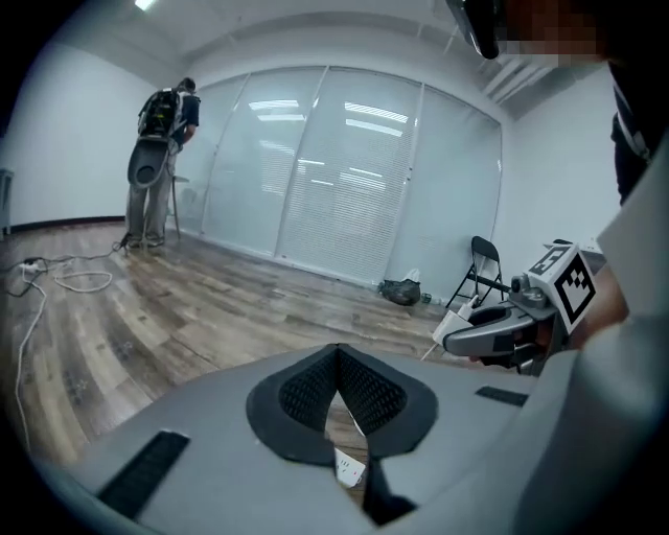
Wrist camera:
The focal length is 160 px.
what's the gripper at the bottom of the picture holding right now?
it doesn't look like it's holding anything.
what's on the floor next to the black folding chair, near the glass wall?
a dark bag
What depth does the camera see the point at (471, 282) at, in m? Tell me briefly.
The depth of the point at (471, 282) is 1.43 metres.
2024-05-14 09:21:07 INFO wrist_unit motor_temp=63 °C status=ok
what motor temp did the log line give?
the log line gives a motor temp of 63 °C.
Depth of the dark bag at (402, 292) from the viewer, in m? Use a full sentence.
The camera is separated from the dark bag at (402, 292) by 1.24 metres.
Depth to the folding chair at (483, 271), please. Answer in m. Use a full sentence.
The image puts the folding chair at (483, 271) at a depth of 1.38 metres.
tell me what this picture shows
it's a fisheye view of a room with a wood-look floor and glass panels along one wall, with someone standing at the left and another handheld gripper on the right.
